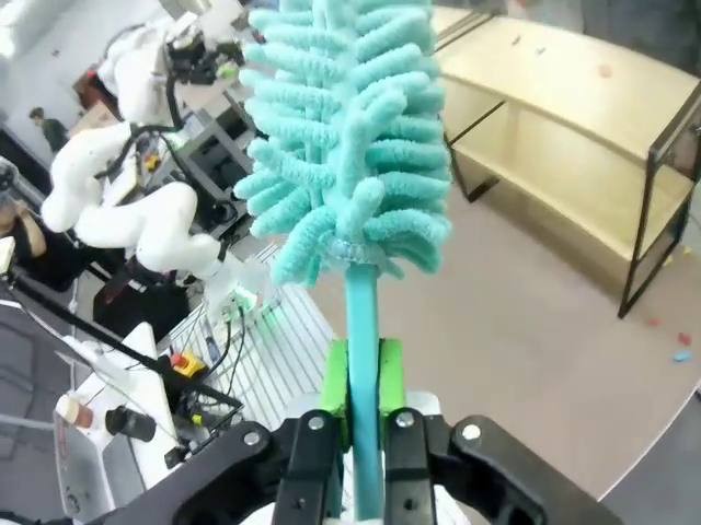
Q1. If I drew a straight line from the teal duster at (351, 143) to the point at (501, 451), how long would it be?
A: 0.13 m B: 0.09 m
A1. B: 0.09 m

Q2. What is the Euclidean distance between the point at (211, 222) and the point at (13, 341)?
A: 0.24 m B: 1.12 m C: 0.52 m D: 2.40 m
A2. D: 2.40 m

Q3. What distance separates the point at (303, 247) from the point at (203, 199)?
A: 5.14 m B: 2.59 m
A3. B: 2.59 m

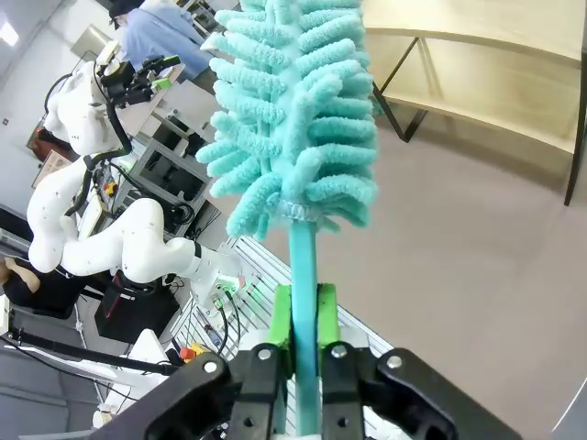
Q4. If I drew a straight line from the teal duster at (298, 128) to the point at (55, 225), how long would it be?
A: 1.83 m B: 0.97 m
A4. B: 0.97 m

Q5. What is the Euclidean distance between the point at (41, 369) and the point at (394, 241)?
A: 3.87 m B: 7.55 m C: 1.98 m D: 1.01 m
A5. A: 3.87 m

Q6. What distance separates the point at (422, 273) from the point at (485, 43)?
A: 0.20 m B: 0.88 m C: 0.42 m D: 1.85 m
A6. C: 0.42 m

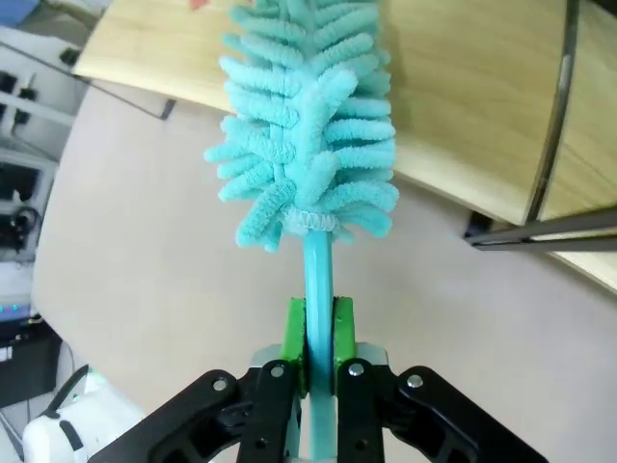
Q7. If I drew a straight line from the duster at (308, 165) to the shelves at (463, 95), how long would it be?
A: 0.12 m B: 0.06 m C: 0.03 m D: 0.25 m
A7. A: 0.12 m

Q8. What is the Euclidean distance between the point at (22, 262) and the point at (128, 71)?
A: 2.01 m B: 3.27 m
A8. A: 2.01 m

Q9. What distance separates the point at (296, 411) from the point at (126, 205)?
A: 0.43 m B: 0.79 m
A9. A: 0.43 m

